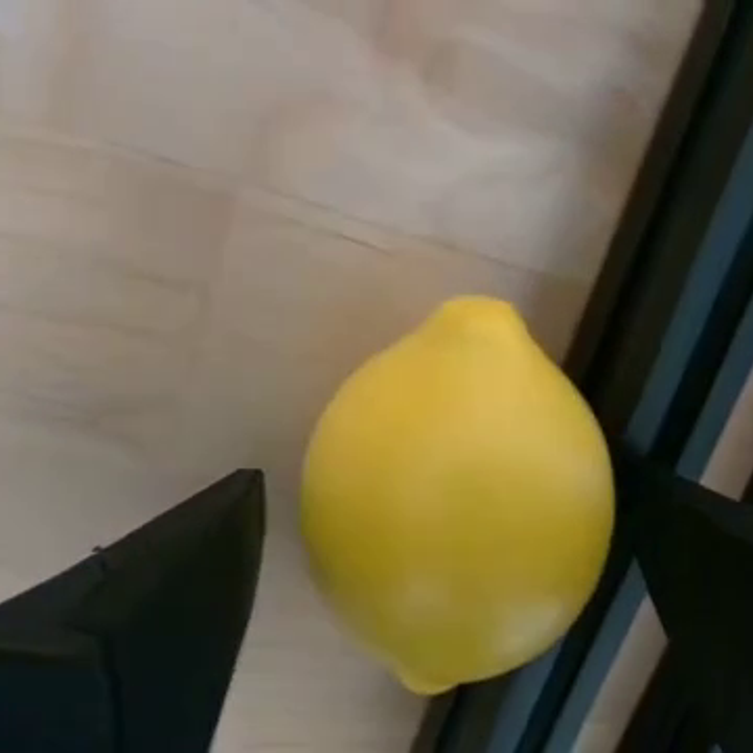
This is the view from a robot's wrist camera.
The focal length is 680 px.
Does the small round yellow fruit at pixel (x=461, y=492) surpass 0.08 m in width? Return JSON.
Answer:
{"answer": false}
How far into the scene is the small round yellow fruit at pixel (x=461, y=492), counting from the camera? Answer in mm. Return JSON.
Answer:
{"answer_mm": 85}
